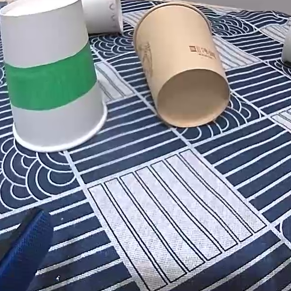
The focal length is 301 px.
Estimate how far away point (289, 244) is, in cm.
13.8
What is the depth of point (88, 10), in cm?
31.5
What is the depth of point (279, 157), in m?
0.19
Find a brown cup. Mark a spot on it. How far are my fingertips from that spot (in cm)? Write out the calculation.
Where the fingertips would meet: pixel (171, 208), depth ≈ 12.9 cm
Brown cup: pixel (185, 65), depth ≈ 18.1 cm
Forward = object depth − fingertip depth = 18.1 − 12.9 = 5.2 cm
Right of the fingertips ≈ 0.9 cm
Down from the fingertips ≈ -7.3 cm
Total distance = √(forward² + right² + down²) = √(5.2² + 0.9² + (-7.3)²) = 9.0 cm
